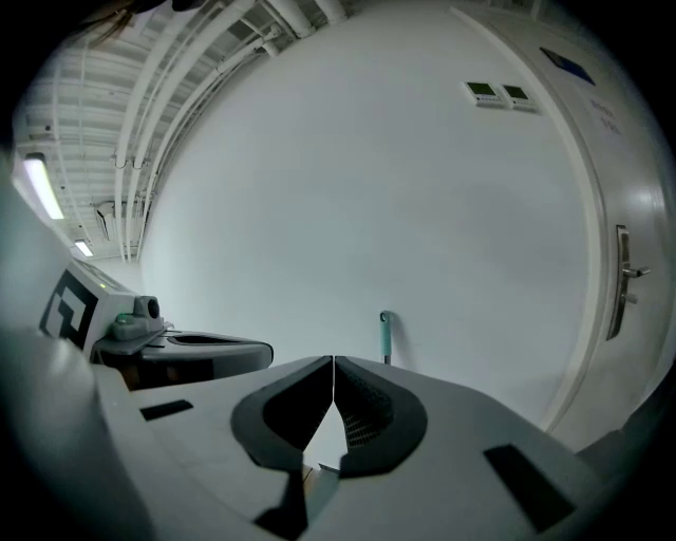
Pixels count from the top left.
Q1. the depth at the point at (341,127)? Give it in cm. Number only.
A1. 32.1

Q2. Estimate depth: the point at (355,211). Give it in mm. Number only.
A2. 340

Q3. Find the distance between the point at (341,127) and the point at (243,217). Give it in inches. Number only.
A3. 16.0

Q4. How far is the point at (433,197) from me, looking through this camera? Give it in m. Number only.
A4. 0.273

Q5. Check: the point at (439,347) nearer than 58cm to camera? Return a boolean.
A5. true

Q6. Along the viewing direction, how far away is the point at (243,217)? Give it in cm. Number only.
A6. 48.1

